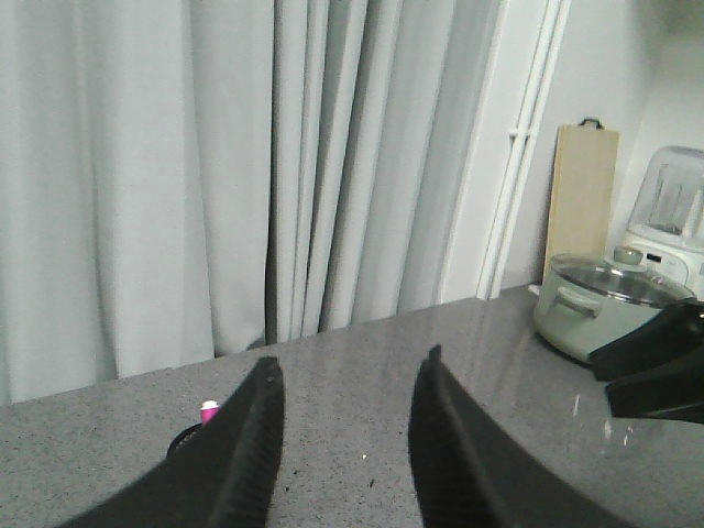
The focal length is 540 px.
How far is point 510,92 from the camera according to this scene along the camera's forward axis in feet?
3.389

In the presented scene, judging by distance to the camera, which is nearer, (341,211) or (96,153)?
(96,153)

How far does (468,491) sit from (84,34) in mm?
612

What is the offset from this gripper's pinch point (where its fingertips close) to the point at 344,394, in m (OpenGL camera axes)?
(-0.010, -0.168, -0.602)

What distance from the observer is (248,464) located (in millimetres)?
79

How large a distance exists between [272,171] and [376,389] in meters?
0.337

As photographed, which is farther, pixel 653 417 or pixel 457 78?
pixel 457 78

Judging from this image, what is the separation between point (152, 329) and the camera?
685 millimetres

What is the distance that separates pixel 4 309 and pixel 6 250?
67mm

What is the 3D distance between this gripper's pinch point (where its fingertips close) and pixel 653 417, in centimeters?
29.6

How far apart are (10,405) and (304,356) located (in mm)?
362

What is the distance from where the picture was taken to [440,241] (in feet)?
3.433

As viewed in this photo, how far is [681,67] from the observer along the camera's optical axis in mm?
1361

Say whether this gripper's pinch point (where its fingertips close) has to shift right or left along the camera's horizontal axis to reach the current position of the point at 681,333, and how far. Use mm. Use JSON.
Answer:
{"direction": "right", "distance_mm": 221}

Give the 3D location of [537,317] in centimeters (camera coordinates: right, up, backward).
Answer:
(34.2, -13.9, -100.8)

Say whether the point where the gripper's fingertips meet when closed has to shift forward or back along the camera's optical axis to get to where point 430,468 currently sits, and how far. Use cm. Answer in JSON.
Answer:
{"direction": "back", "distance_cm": 1.8}

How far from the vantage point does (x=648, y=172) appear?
1308 millimetres

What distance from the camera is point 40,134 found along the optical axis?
53.8cm

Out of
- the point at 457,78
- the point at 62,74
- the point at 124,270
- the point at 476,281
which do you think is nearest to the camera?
the point at 62,74

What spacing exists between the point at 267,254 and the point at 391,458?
0.350m

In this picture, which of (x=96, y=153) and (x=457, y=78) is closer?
(x=96, y=153)

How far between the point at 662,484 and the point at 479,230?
0.569m

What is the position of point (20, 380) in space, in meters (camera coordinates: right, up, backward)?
(-0.365, -0.151, -0.601)

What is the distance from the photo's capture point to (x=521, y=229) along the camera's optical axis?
3.965 ft

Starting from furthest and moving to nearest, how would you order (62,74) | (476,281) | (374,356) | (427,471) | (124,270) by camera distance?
(476,281) → (374,356) → (124,270) → (62,74) → (427,471)

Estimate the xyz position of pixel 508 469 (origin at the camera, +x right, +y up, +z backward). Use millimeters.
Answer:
(21, -31, -75)

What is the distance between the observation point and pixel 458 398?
0.095 meters
